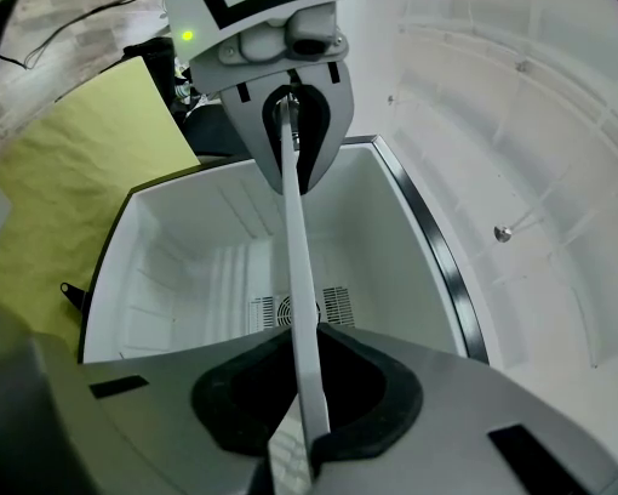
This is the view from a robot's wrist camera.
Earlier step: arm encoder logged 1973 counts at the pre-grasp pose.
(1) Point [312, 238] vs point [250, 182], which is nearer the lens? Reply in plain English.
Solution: Between point [250, 182] and point [312, 238], the nearer to the camera turns out to be point [250, 182].
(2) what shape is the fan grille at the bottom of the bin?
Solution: round
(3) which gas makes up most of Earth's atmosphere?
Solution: nitrogen
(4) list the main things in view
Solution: gripper, white-lined bin with vents, yellow sheet, black cable
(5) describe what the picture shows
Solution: A wrist-camera view of a grey gripper over an open, empty white-lined bin with a dark rim, with a yellow sheet on the left and a white ribbed surface on the right.
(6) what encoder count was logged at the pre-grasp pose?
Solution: 1973 counts
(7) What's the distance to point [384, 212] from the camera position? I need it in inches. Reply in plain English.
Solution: The distance between the lens and point [384, 212] is 8.9 inches.
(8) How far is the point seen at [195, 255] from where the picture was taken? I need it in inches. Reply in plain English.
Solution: The distance from the camera to the point seen at [195, 255] is 15.5 inches.
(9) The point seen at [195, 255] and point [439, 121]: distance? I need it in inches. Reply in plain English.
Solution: Between the point seen at [195, 255] and point [439, 121], the distance is 141.2 inches.
